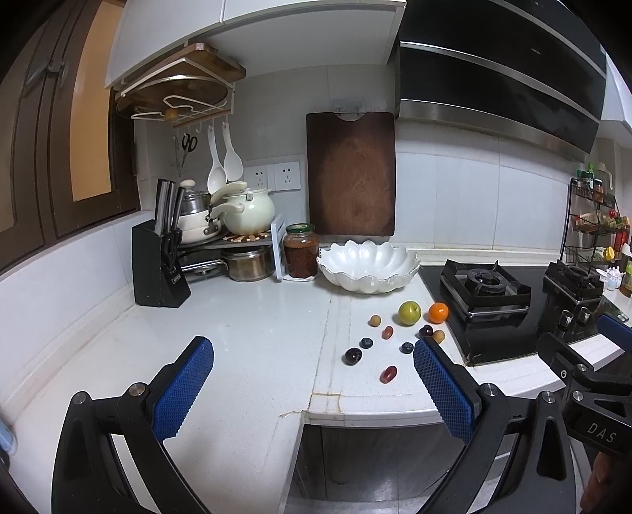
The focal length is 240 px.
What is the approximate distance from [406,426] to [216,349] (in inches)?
14.22

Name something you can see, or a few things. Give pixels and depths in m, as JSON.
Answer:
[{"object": "black knife block", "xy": [157, 269], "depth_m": 0.523}]

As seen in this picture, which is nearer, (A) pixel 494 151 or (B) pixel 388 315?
(B) pixel 388 315

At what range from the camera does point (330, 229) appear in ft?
2.499

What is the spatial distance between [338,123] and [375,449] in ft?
2.651

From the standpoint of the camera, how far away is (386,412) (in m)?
0.283

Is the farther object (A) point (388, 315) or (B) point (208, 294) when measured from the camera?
(B) point (208, 294)

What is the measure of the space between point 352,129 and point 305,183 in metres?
0.231

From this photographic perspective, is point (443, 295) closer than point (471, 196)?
Yes

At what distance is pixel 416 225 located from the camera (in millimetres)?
743

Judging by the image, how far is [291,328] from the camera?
0.485 m

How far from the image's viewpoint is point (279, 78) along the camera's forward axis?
0.610 metres

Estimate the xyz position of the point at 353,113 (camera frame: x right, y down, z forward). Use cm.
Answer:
(12.2, -47.3, 62.6)

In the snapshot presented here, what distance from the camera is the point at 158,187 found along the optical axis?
445 millimetres

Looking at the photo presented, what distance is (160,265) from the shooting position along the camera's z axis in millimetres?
519

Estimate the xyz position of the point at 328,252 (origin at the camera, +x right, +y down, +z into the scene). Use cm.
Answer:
(4.5, -4.6, 71.8)

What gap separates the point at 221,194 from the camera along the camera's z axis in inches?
24.78

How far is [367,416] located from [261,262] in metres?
0.514
